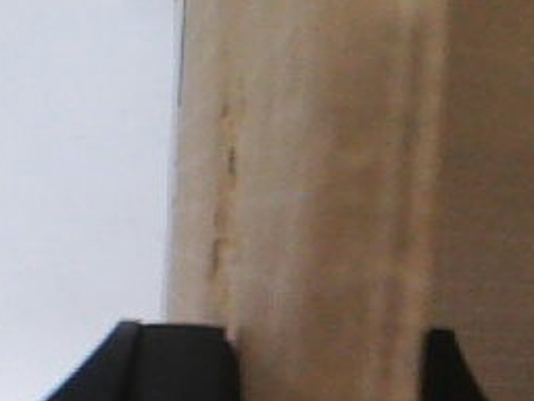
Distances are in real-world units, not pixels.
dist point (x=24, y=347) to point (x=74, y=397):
44.1 centimeters
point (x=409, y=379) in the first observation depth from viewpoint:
6.8 centimeters
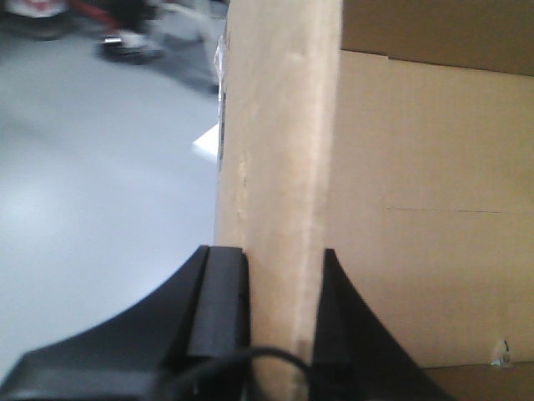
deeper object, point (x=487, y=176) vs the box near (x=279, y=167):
point (x=487, y=176)
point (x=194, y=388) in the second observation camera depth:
6.5 centimeters
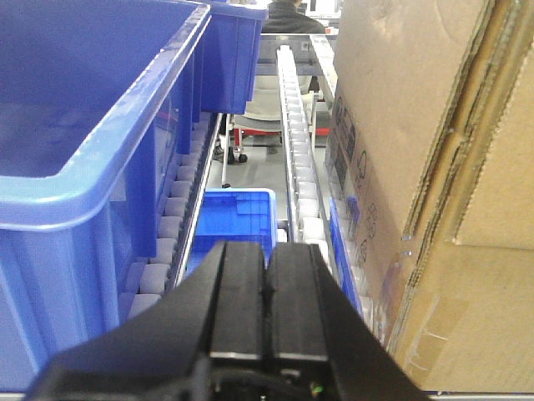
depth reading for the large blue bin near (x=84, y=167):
16.8 centimeters
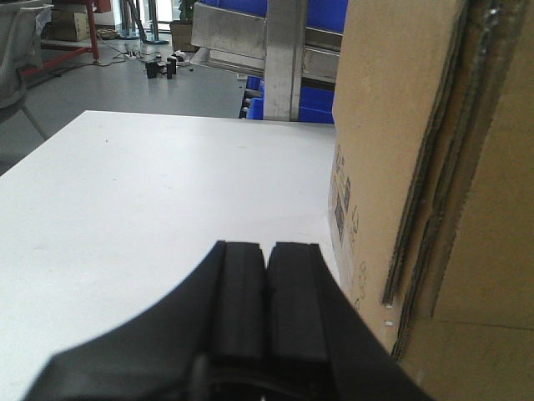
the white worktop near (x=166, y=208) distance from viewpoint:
46.7 centimeters
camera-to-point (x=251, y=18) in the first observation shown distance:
11.9 centimeters
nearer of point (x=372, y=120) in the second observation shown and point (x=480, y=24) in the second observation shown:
point (x=480, y=24) in the second observation shown
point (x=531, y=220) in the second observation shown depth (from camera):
35.4 centimeters
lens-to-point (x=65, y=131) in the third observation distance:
53.3 centimeters
